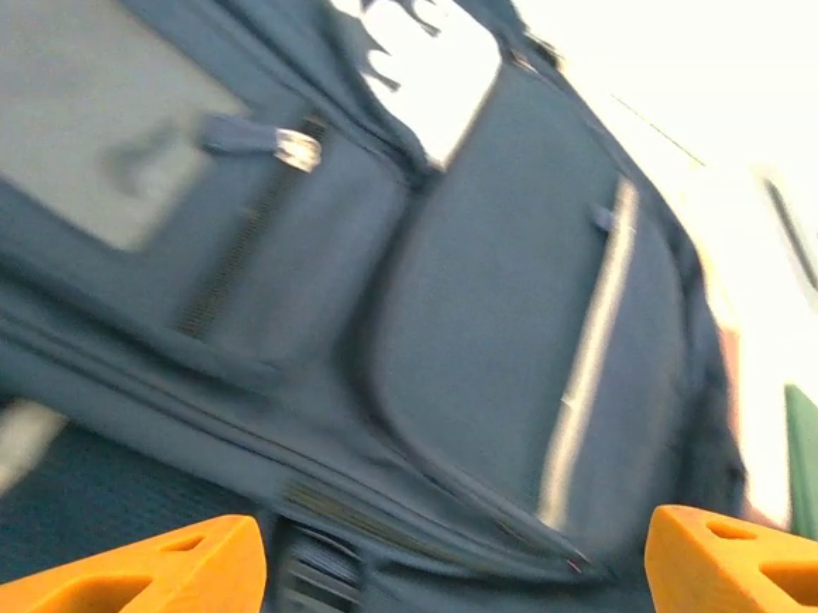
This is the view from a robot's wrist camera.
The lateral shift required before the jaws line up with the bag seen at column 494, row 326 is 19mm to the right.
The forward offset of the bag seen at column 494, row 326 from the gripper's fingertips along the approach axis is 146mm.
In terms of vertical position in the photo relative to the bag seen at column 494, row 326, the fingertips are further down.
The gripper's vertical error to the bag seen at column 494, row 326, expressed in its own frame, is 29mm down.
